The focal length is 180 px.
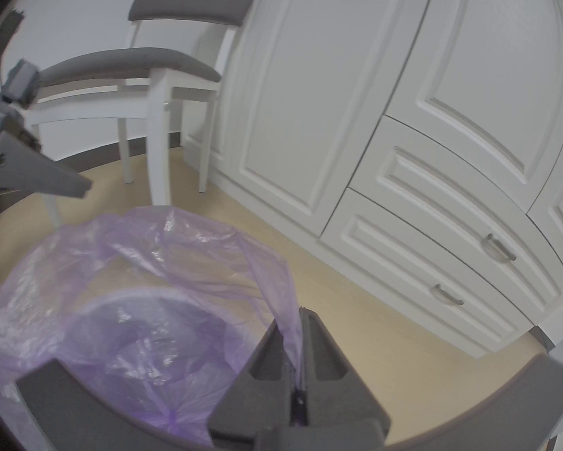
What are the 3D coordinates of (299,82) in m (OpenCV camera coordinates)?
(0.038, -0.352, 0.358)

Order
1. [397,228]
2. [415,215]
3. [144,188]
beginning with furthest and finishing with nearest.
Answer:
[144,188] → [397,228] → [415,215]

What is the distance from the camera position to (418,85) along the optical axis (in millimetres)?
224

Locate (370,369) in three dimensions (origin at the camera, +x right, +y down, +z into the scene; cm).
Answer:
(20.8, 34.8, 32.2)

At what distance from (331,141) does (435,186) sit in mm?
253

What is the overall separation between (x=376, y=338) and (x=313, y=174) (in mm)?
474

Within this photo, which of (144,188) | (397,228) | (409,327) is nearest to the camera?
(397,228)

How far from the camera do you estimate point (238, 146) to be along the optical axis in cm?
55.8

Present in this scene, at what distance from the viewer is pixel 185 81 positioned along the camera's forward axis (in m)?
0.21

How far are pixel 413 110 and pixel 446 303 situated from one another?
49.8 cm

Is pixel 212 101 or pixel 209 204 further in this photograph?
pixel 209 204

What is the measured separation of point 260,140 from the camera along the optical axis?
498mm

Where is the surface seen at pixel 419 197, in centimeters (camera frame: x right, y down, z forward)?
(29.7, -6.0, 31.4)

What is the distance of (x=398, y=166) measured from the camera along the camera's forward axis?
317 mm

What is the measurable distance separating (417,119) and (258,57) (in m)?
0.45

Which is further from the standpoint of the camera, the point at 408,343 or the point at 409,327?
the point at 409,327

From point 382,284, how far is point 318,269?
0.20 meters

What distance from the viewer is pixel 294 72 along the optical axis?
1.152ft

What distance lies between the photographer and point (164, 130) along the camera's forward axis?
206 mm

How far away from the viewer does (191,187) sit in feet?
2.24

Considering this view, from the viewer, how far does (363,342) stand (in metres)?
0.38

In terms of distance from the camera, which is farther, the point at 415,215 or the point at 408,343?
the point at 408,343

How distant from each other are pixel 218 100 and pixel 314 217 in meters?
0.52
